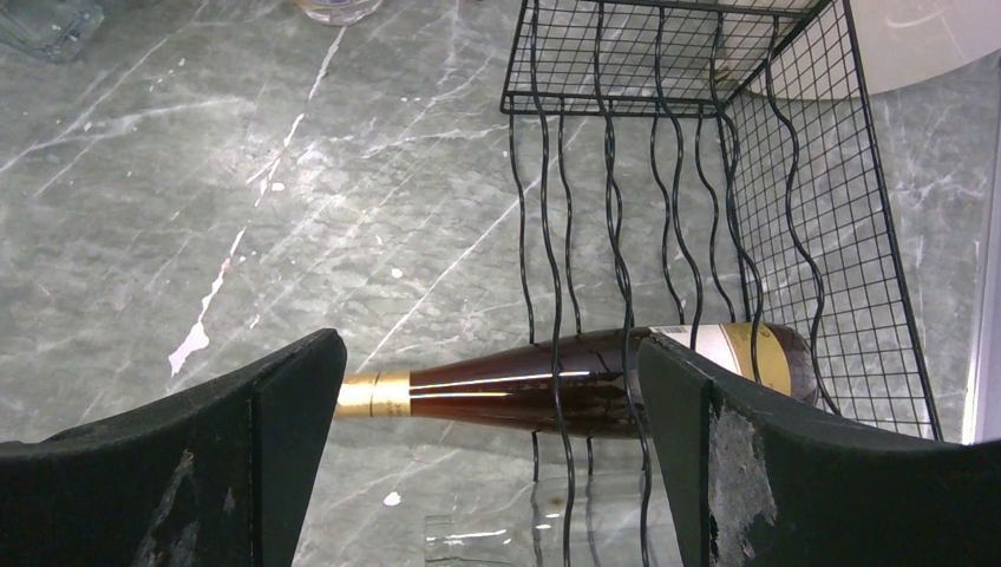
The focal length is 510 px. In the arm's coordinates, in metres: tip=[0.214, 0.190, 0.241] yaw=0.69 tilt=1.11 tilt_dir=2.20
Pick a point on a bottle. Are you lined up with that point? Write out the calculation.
Bottle: pixel (491, 390)
Going straight down, the gripper lands at: (465, 377)
Offset right in the image: about 0.016 m
Offset up in the image: about -0.008 m
Image right, in the arm's axes = (cos(yaw), sin(yaw)) = (cos(0.69), sin(0.69)) = (0.771, 0.637)
Image up, in the arm's axes = (-sin(yaw), cos(yaw)) = (-0.637, 0.771)
Move = offset right * image right + offset up * image up = 0.016 * (0.771, 0.637) + (-0.008) * (-0.637, 0.771) = (0.017, 0.004) m
Goal = tip + move = (0.214, 0.190) + (0.017, 0.004) = (0.231, 0.194) m
Length of the move = sqrt(0.017^2 + 0.004^2) = 0.017 m
Lined up (within 0.02 m)? 0.017 < 0.02, so yes
